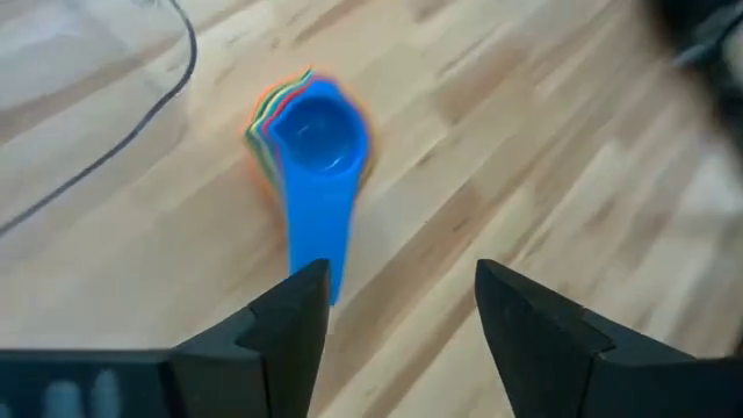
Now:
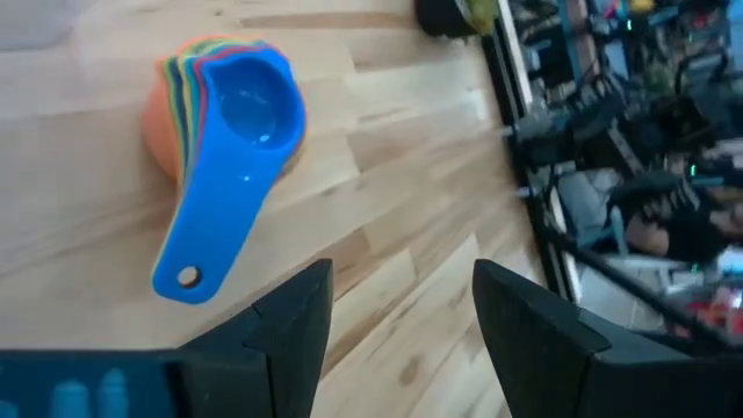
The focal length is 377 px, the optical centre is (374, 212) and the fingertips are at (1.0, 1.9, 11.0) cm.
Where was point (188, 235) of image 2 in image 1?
[302, 256]
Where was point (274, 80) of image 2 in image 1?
[331, 106]
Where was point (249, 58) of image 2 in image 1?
[302, 100]
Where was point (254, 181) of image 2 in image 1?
[336, 201]
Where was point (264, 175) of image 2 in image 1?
[342, 195]
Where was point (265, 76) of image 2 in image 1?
[322, 106]
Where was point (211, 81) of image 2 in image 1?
[279, 138]
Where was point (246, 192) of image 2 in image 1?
[333, 211]
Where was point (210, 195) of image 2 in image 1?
[307, 229]
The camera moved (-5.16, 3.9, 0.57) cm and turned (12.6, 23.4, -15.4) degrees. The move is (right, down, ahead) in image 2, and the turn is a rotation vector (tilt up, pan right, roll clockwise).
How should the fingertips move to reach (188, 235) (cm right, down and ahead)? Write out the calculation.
Match in image 1: (302, 256)
Lens distortion: small
With the camera's turn undone = (302, 256) rotated by (-12.6, -23.4, 15.4) degrees = (84, 311)
Disparity in x = 84 - 188 = -104 px
Pixels from centre = 84 - 374 = -290 px
Depth = (focal length * move right - pixels from centre * move ahead) / disparity = (377 * (-5.16) - (-290) * 0.57) / (-104) = (-1945.32 - (-165.3)) / (-104) = -1780.02 / (-104) = 17.1 cm
Right of the camera = (x - centre x) * depth / focal length = (188 - 374) * 17.1 / 377 = -8.4 cm
Down from the camera = (y - centre y) * depth / focal length = (235 - 212) * 17.1 / 377 = 1.0 cm
Offset = (right, down, depth) - fingertips = (-8.4, 1.0, 17.1) - (1.0, 1.9, 11.0) = (-9.4, -0.9, 6.1) cm
Would closing now pinch that exact spot? no
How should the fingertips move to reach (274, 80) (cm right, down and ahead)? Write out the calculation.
Match in image 1: (331, 106)
Lens distortion: small
With the camera's turn undone = (331, 106) rotated by (-12.6, -23.4, 15.4) degrees = (187, 154)
Disparity in x = 187 - 274 = -87 px
Pixels from centre = 187 - 374 = -187 px
Depth = (focal length * move right - pixels from centre * move ahead) / disparity = (377 * (-5.16) - (-187) * 0.57) / (-87) = (-1945.32 - (-106.59)) / (-87) = -1838.73 / (-87) = 21.1 cm
Right of the camera = (x - centre x) * depth / focal length = (274 - 374) * 21.1 / 377 = -5.6 cm
Down from the camera = (y - centre y) * depth / focal length = (80 - 212) * 21.1 / 377 = -7.4 cm
Offset = (right, down, depth) - fingertips = (-5.6, -7.4, 21.1) - (1.0, 1.9, 11.0) = (-6.6, -9.3, 10.1) cm
Would closing now pinch that exact spot? no
